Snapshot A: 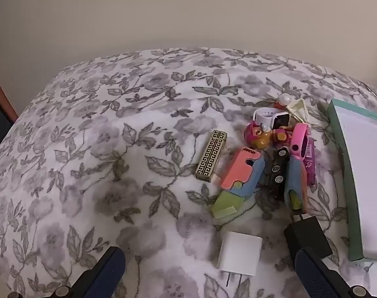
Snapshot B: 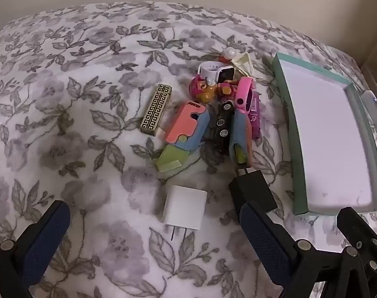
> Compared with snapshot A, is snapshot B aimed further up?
no
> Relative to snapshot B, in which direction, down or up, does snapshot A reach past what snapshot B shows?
up
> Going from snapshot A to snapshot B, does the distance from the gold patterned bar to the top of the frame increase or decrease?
decrease
